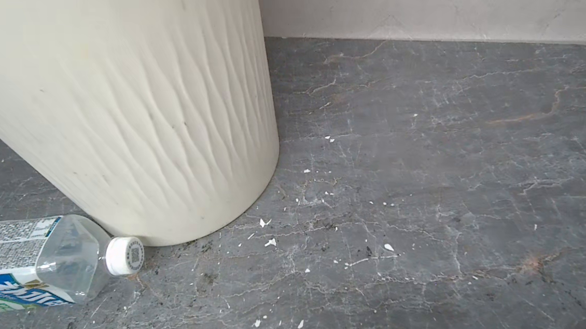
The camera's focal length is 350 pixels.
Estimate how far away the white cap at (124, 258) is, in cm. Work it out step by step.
True size ≈ 2.9 cm
Edges: (124, 237), (124, 274)
Size in the image = 274 − 237 = 37 px
Distance = focal length × true size / size in the image = 350 × 2.9 / 37 = 27.4 cm
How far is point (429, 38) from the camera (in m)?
0.53
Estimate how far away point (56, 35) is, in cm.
17.8
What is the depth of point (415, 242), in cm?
32.0
